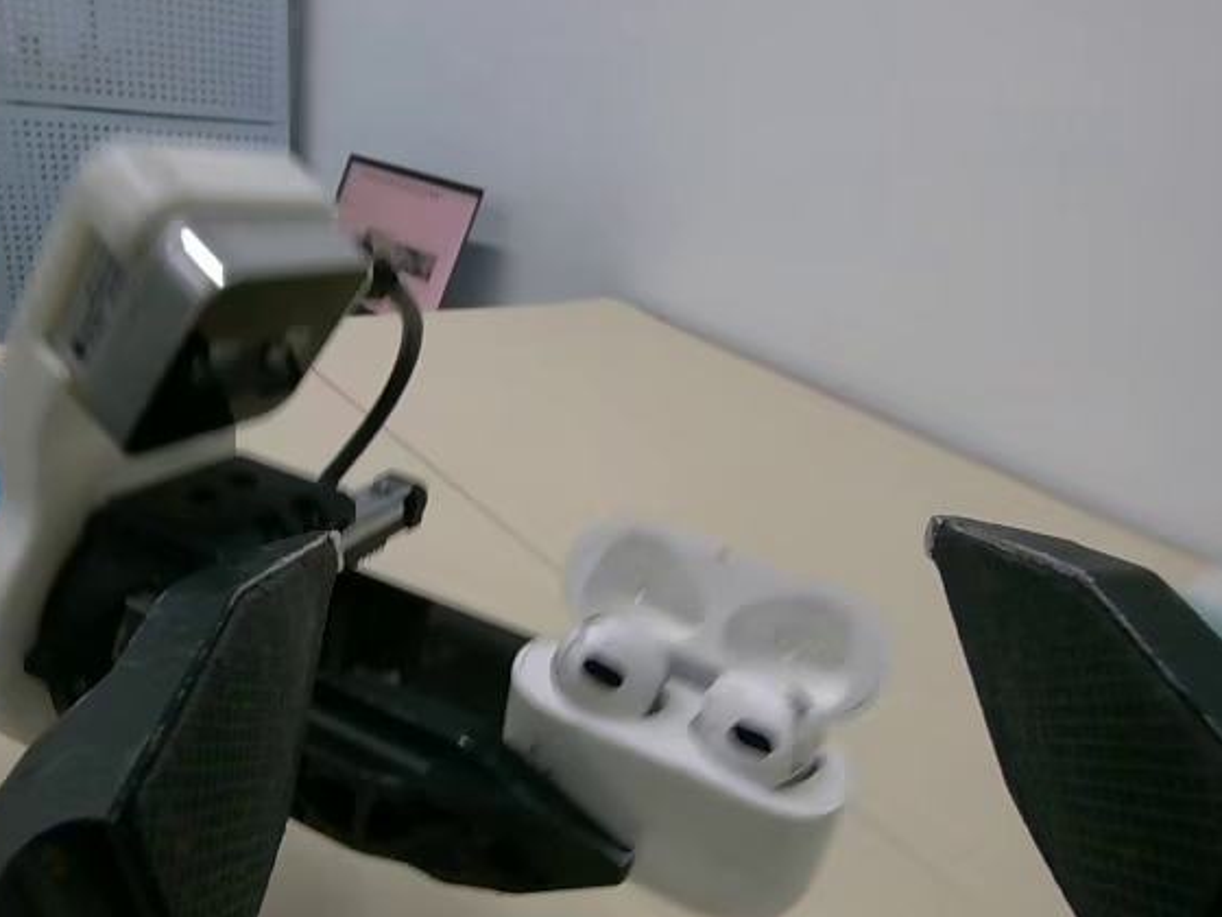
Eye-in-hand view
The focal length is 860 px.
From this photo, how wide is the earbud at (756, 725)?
About 16 mm.
